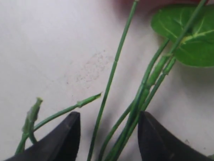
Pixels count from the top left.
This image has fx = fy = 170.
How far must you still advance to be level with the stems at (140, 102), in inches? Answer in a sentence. The forward offset of the stems at (140, 102) from the gripper's fingertips along the approach axis is 0.9 in.
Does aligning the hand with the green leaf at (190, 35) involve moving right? Yep
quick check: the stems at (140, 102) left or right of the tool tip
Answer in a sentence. Relative to my fingers, the stems at (140, 102) is on my right.
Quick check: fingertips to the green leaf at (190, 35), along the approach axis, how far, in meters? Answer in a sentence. The approach depth from the fingertips to the green leaf at (190, 35) is about 0.009 m.
